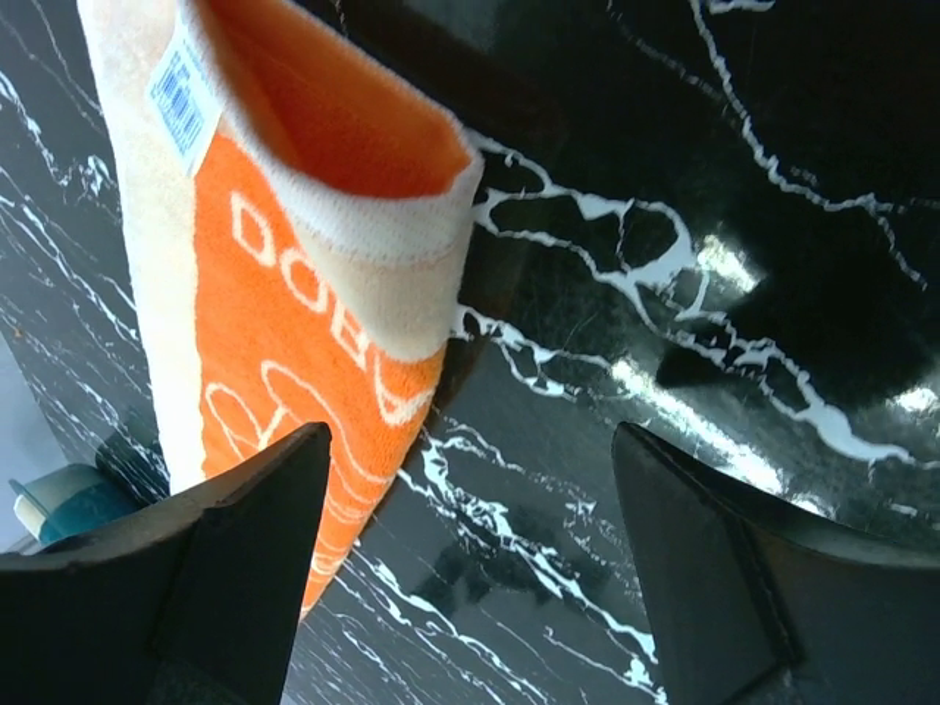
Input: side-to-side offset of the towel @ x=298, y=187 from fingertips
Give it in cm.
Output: My estimate is 3.6cm to the left.
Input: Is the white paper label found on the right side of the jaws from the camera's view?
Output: nope
